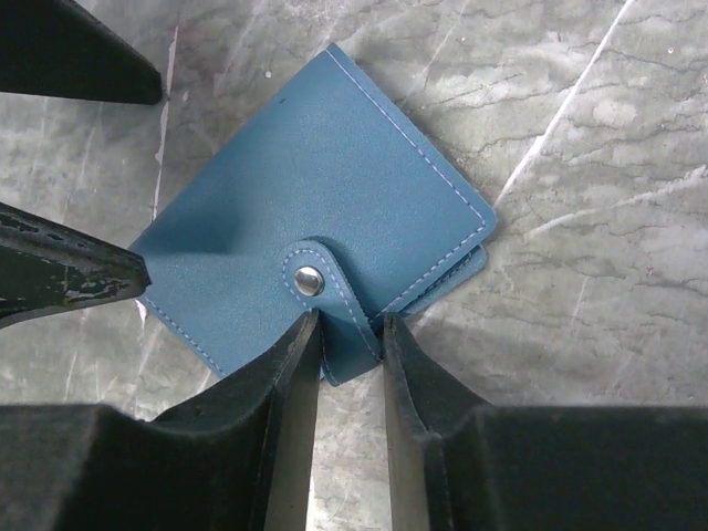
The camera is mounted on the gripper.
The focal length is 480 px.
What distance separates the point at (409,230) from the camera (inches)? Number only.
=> 5.4
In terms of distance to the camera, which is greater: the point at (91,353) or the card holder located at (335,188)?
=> point at (91,353)
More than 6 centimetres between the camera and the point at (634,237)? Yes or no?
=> Yes
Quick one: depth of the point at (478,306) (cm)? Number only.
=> 14.4
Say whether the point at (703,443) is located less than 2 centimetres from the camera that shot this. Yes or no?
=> No
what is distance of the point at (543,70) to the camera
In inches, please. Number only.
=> 5.2
